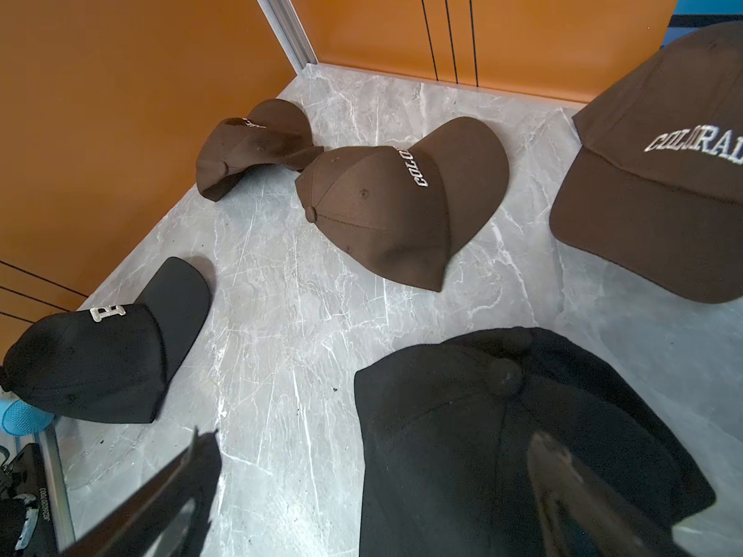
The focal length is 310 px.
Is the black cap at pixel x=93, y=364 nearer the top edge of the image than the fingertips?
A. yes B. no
A.
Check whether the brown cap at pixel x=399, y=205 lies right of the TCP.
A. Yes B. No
A.
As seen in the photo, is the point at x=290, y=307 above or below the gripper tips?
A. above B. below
A.
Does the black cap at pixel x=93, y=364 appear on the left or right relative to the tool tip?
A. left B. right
A.
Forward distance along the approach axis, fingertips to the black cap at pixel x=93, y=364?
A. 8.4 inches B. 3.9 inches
A.
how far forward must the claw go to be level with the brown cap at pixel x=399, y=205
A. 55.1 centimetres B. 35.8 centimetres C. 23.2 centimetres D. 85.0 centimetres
C.
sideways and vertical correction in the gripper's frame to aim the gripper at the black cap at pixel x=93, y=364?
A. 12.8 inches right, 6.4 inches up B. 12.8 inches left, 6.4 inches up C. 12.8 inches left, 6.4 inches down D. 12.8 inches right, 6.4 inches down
C.
